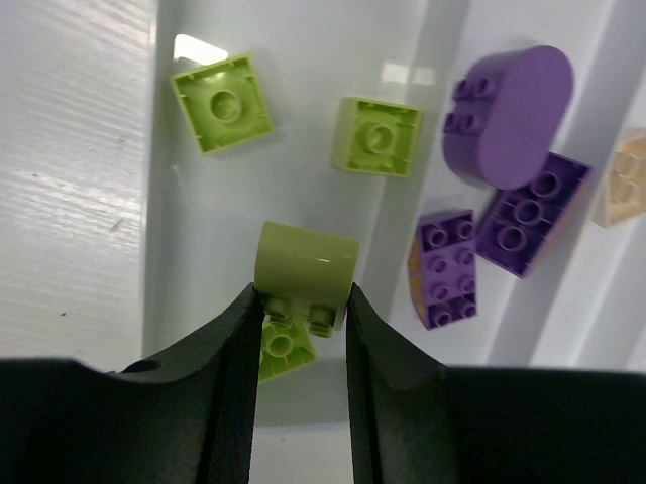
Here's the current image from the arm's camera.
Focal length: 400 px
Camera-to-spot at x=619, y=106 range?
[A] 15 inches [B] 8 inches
B
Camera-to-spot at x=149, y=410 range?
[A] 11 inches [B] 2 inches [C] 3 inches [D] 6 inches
B
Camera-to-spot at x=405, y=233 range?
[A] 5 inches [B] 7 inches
B
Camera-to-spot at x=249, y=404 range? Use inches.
5 inches
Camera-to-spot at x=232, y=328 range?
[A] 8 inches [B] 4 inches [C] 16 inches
B
